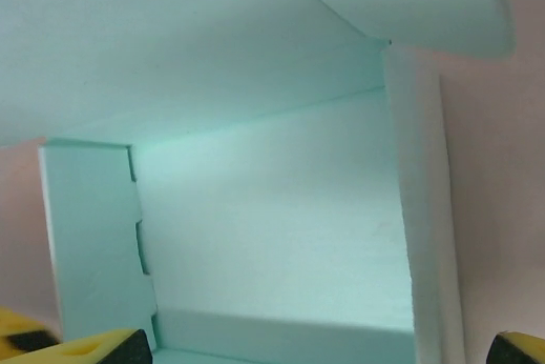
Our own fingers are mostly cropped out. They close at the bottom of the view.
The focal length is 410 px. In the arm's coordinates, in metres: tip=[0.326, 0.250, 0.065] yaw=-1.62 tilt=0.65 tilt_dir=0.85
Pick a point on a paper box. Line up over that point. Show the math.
Paper box: pixel (273, 236)
Spot straight below the gripper: (395, 294)
Error right in the image ~ -0.049 m
Error up in the image ~ 0.015 m
Image right, in the arm's axes = (cos(yaw), sin(yaw)) = (cos(-1.62), sin(-1.62)) = (-0.049, -0.999)
Image up, in the arm's axes = (-sin(yaw), cos(yaw)) = (0.999, -0.049)
Move = error right * image right + error up * image up = -0.049 * (-0.049, -0.999) + 0.015 * (0.999, -0.049) = (0.017, 0.048) m
New position = tip + move = (0.326, 0.250) + (0.017, 0.048) = (0.343, 0.298) m
Length of the move = sqrt(0.017**2 + 0.048**2) = 0.051 m
Lined up before the move (within 0.02 m)? 0.051 >= 0.02, so no
